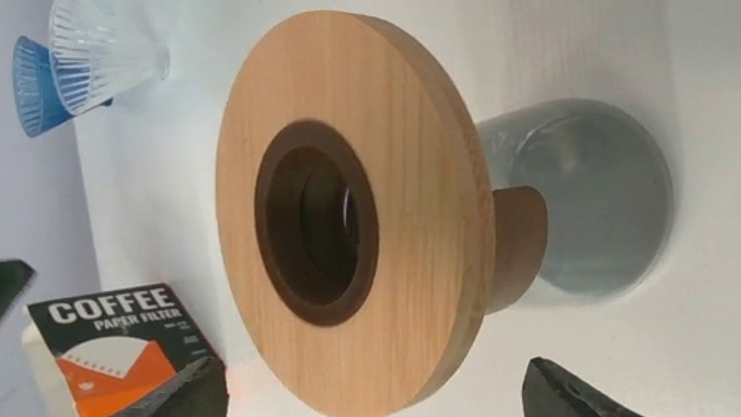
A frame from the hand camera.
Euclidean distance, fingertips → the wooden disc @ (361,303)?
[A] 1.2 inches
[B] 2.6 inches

[A]

